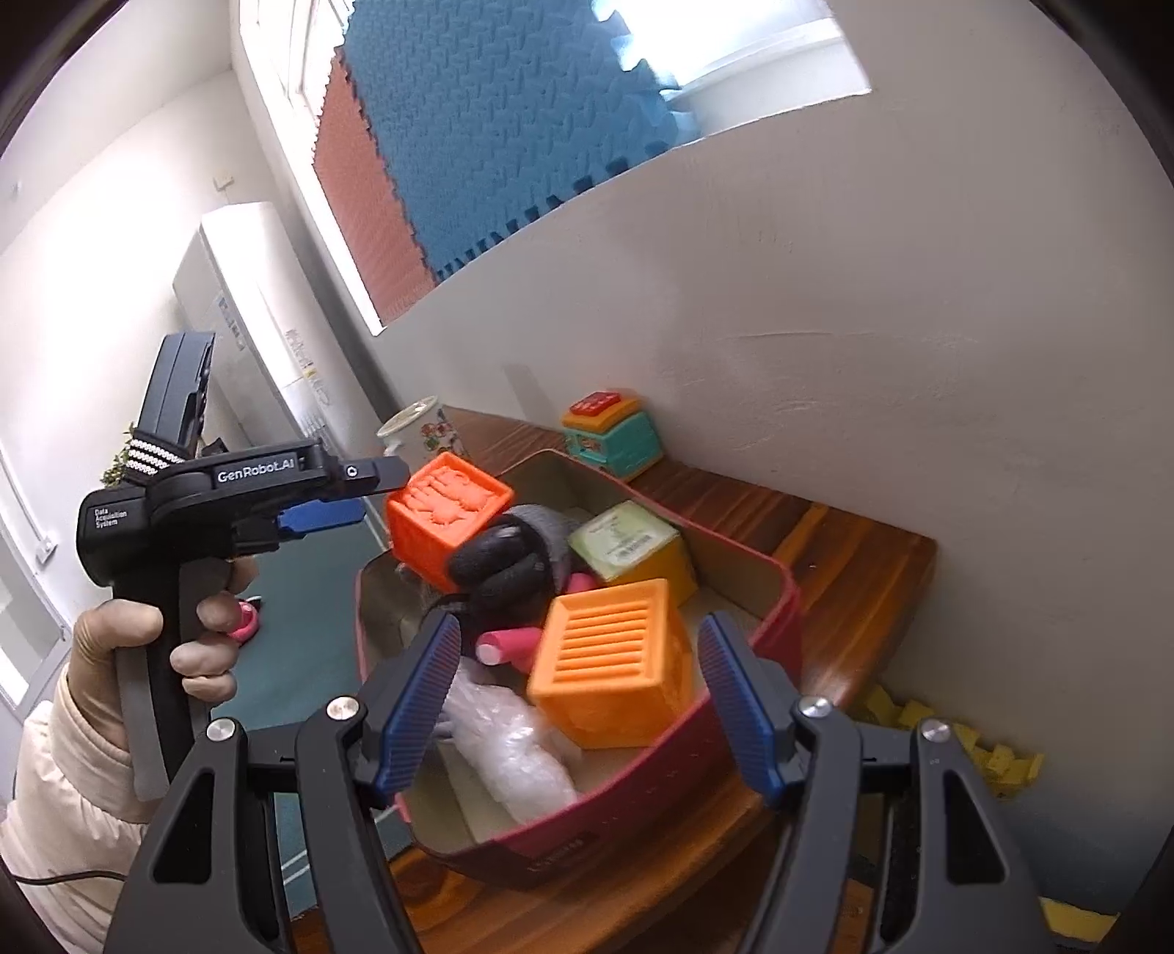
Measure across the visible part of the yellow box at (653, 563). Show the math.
Physical span ≈ 7.2 cm
Endpoints: (589, 520), (695, 591)
Span in the image = sqrt((695 - 589)^2 + (591 - 520)^2) = 128 px
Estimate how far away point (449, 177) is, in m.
0.43
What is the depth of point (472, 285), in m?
0.48
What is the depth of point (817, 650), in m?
0.18
